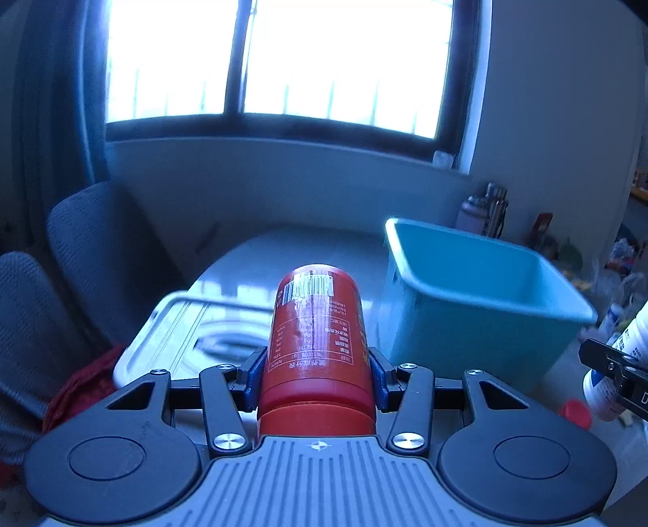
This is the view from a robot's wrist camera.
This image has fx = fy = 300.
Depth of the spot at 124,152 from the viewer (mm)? roughly 749 mm
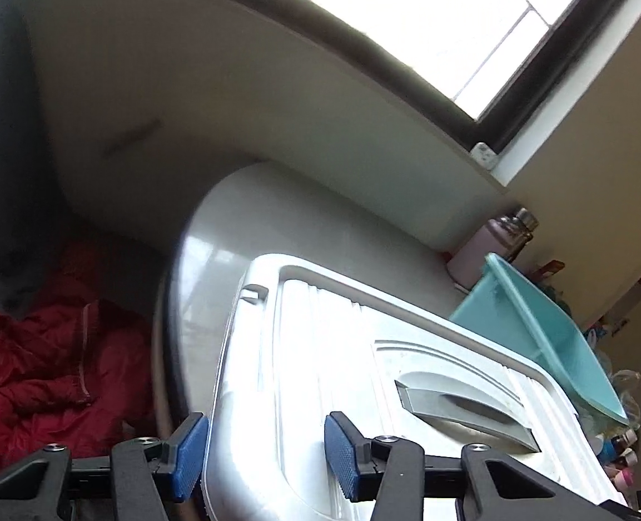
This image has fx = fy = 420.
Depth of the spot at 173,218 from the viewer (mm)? roughly 809 mm
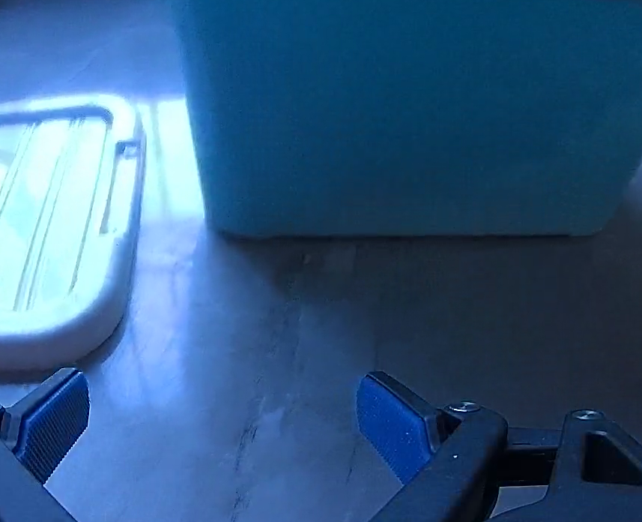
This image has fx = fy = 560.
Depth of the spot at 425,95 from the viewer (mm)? roughly 240 mm
